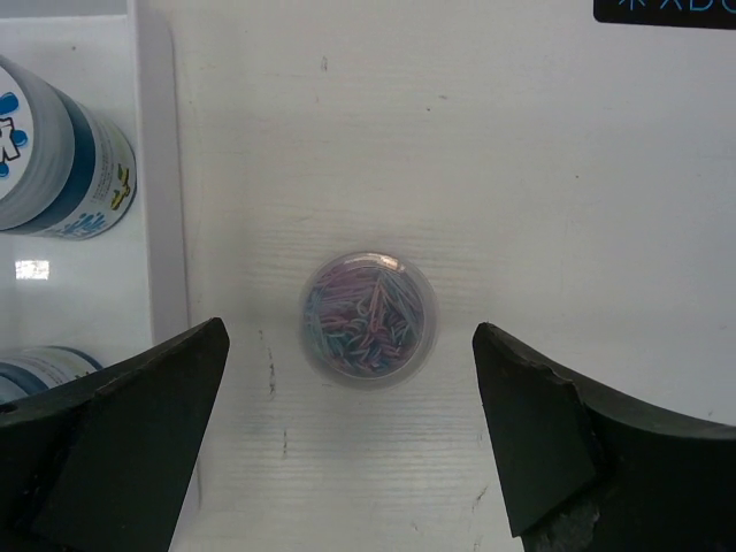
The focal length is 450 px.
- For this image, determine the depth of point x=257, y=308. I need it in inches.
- 9.1 in
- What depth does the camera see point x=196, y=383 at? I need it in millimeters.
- 126 mm
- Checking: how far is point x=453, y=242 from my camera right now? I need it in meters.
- 0.234 m
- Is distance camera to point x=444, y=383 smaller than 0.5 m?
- yes
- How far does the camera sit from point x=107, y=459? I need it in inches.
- 3.3 in
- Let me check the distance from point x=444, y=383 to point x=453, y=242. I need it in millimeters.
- 74 mm
